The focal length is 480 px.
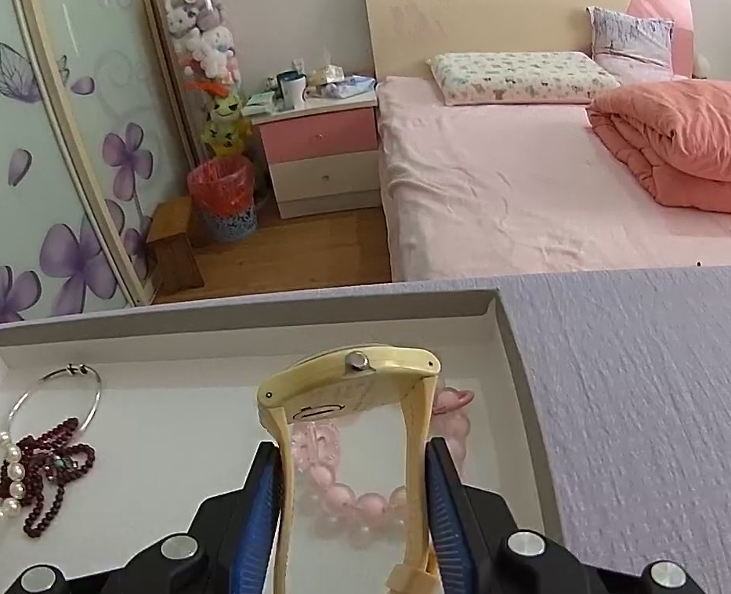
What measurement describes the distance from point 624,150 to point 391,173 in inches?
25.24

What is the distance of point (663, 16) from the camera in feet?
5.26

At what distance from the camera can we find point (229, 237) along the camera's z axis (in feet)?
6.10

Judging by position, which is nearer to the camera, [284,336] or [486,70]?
[284,336]

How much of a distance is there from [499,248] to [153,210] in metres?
1.40

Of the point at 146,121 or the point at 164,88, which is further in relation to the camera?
the point at 164,88

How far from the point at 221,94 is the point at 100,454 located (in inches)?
74.69

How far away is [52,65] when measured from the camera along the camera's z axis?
3.482 ft

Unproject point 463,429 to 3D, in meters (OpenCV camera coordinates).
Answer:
(0.041, 0.055, 0.194)

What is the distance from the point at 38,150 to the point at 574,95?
169.5 centimetres

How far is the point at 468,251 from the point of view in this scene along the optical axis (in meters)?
0.86

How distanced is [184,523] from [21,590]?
13.8cm

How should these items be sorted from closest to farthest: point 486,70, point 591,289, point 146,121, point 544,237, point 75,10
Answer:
point 591,289
point 544,237
point 75,10
point 486,70
point 146,121

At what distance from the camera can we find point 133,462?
20.5 centimetres

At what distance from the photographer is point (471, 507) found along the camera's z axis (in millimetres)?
83

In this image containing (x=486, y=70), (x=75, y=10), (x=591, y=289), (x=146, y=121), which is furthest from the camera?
(x=146, y=121)

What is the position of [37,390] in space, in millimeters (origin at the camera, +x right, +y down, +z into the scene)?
(-206, 55, 250)

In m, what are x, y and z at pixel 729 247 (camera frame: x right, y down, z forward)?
(0.765, -0.120, 0.804)

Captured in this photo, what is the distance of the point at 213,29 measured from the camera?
1634 mm

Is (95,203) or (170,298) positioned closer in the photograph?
(95,203)

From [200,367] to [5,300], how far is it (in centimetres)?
104.5

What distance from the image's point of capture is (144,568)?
2.44 inches

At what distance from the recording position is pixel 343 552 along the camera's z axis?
16.3cm
